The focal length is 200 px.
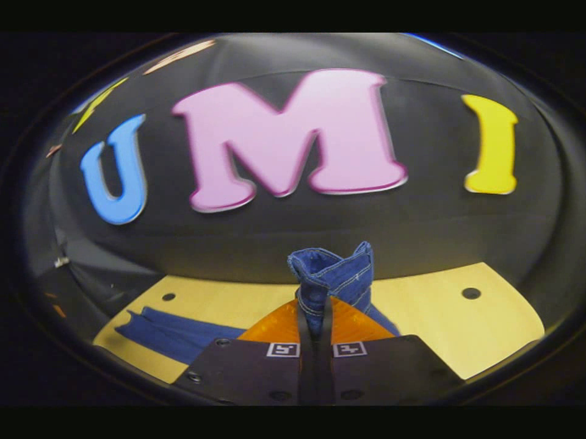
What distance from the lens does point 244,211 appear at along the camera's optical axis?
36.6 cm

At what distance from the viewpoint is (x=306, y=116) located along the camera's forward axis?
273 mm

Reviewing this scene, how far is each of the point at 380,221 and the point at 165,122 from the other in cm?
49.9

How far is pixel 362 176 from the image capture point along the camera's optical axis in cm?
30.5

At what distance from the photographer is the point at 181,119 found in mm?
293

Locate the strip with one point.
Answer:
(177, 335)

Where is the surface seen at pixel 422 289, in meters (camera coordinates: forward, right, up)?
(0.391, 0.331, -0.207)

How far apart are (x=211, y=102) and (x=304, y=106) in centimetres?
17.3

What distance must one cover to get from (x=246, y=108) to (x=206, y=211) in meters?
0.239

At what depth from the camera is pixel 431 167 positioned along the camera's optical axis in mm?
275

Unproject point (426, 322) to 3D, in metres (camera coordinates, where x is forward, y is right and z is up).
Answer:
(0.290, 0.281, -0.253)

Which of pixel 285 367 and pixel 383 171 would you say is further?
pixel 383 171

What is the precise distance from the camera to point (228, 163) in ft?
1.057

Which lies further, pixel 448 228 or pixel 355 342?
pixel 448 228

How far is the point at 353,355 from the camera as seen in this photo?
57mm

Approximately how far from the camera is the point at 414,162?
278mm

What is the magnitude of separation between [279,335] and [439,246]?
44.5 centimetres

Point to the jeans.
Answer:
[336,271]

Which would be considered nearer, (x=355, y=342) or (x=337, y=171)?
(x=355, y=342)
